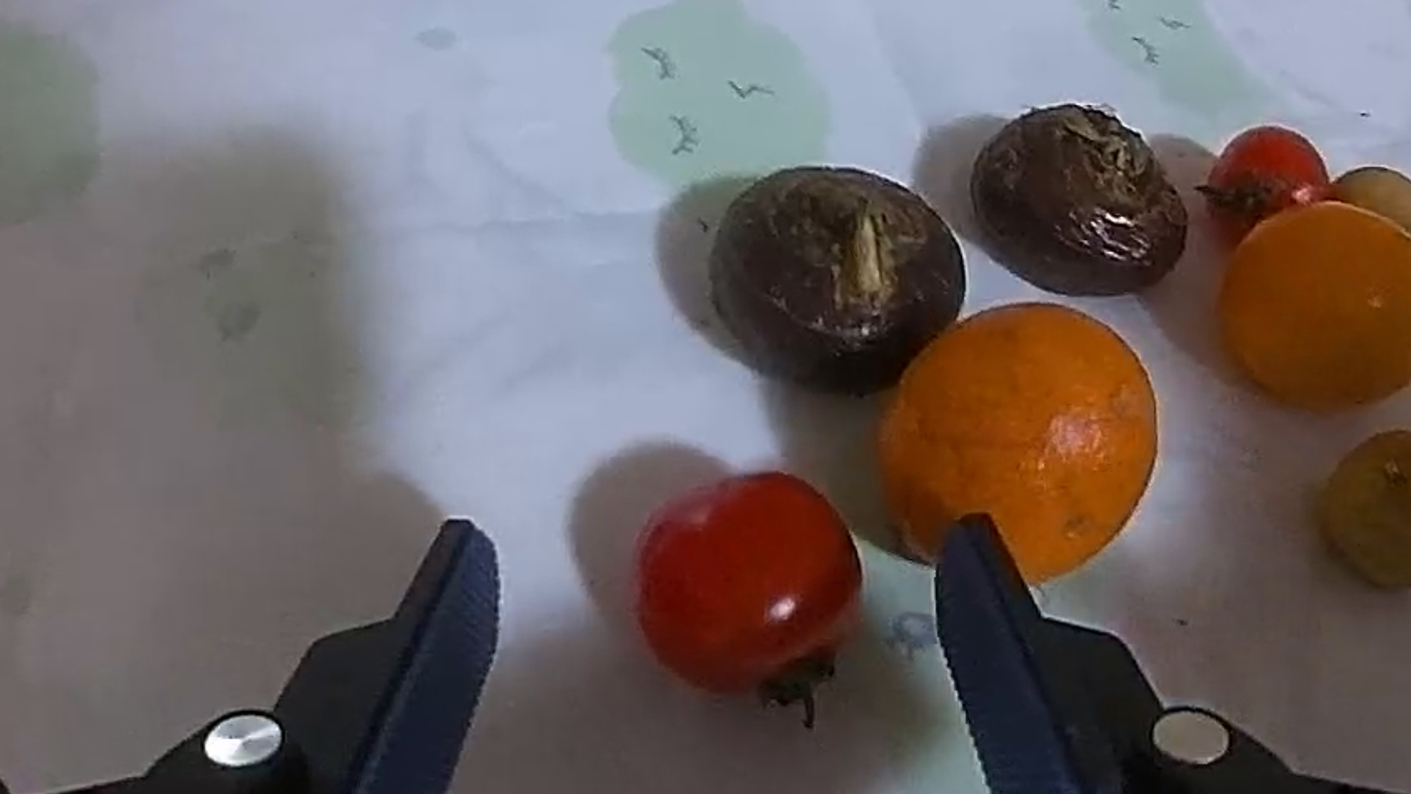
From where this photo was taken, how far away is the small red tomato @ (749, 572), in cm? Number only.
11.6
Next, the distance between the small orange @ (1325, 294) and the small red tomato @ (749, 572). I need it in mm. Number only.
107
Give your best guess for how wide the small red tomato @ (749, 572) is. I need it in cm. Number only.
2.7
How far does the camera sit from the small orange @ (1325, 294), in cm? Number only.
14.9
